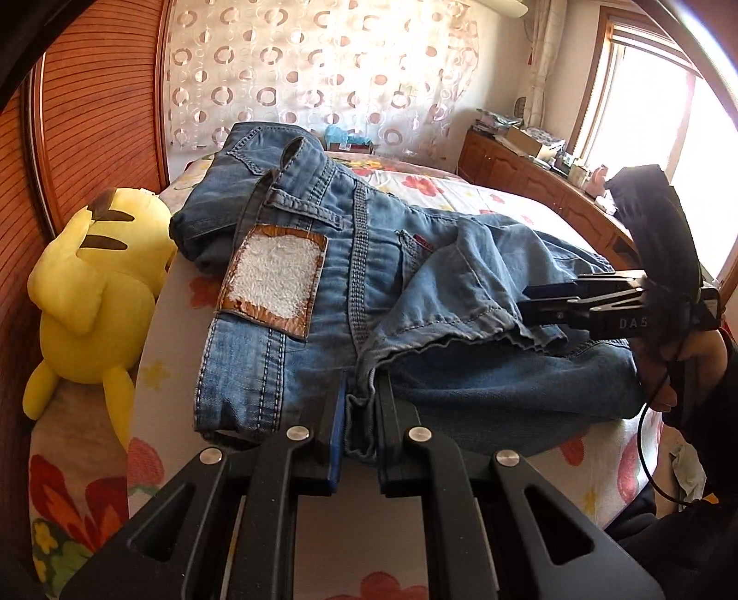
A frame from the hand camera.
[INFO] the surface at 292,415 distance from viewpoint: 11.3 cm
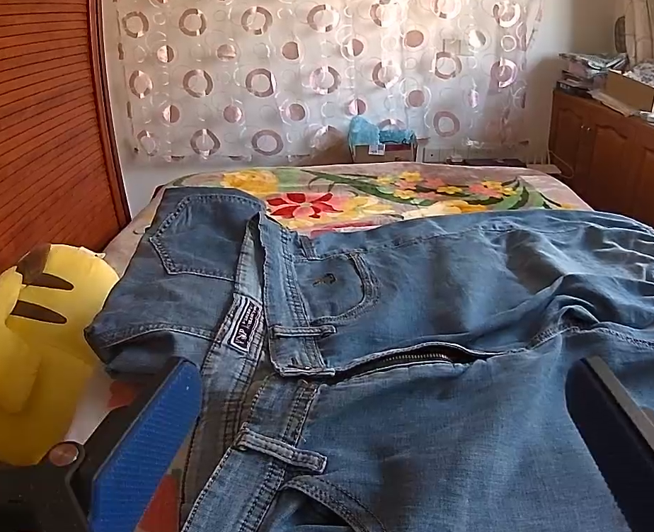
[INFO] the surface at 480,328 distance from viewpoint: 35.3 cm
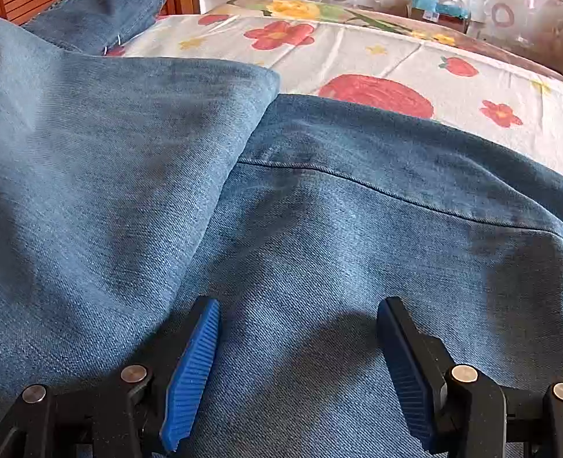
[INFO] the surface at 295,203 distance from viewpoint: 14.1 cm
